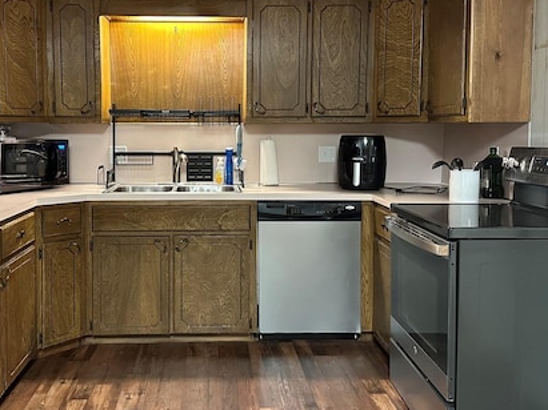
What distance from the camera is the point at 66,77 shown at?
363 cm

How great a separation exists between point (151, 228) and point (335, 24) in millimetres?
1680

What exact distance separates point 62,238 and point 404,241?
1827 millimetres

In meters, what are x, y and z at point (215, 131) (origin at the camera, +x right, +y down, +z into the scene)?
(-0.40, -0.50, 4.09)

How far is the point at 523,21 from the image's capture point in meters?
3.04

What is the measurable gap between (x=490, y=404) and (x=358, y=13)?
238cm

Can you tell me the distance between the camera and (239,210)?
3549 mm

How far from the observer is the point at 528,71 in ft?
10.0

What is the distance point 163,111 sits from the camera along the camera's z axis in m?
3.95

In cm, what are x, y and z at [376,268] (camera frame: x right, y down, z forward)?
(58, 36, 358)

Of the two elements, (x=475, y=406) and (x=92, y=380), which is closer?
(x=475, y=406)

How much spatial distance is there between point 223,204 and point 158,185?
670 mm

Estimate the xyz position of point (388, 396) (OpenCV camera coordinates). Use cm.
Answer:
(54, 90, 301)

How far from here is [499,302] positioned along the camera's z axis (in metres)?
2.36

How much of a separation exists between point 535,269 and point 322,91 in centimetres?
185

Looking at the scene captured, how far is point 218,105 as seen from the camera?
405 centimetres

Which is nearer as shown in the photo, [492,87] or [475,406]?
[475,406]

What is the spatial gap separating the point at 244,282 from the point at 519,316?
5.38ft

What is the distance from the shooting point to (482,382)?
2375 mm

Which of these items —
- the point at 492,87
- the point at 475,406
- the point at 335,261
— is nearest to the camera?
the point at 475,406

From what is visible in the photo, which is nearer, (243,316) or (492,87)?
(492,87)

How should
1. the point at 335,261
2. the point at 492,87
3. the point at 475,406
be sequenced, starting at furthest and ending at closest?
the point at 335,261 > the point at 492,87 > the point at 475,406

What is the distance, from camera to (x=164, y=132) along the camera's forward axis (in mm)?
4051
